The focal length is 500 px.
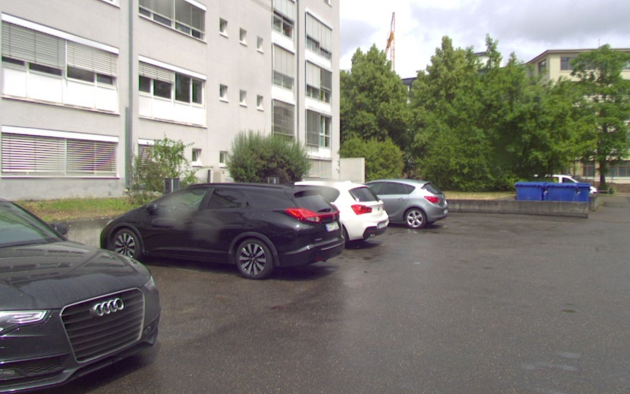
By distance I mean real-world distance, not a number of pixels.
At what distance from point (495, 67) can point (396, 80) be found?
13589 mm

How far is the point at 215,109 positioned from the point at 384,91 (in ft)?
79.2

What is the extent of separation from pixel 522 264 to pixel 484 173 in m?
19.9

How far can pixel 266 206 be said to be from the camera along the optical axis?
7.84 meters

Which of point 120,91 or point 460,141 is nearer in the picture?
point 120,91

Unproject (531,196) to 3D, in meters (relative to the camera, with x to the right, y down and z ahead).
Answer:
(9.78, -0.04, 22.76)

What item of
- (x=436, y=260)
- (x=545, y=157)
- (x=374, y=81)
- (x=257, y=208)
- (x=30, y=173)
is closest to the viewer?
(x=257, y=208)

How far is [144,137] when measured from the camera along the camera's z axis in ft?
60.8

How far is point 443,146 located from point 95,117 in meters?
18.7

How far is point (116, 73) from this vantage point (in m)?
17.3

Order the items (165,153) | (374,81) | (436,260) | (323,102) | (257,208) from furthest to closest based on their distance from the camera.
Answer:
(374,81) → (323,102) → (165,153) → (436,260) → (257,208)

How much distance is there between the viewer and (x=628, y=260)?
9.24 m

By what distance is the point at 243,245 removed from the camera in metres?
7.69

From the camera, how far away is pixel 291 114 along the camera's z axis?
2990cm

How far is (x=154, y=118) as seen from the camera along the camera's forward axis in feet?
63.1

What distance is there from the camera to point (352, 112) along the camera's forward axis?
147 feet

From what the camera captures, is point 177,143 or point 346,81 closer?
point 177,143

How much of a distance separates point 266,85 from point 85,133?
12477mm

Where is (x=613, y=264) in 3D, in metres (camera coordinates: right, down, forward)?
(5.27, 1.15, 9.01)

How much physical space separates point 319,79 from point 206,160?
1399cm

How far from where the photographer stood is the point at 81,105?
1609 cm

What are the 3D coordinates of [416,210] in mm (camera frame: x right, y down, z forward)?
(3067, 386, 15176)

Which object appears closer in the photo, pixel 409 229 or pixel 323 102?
pixel 409 229
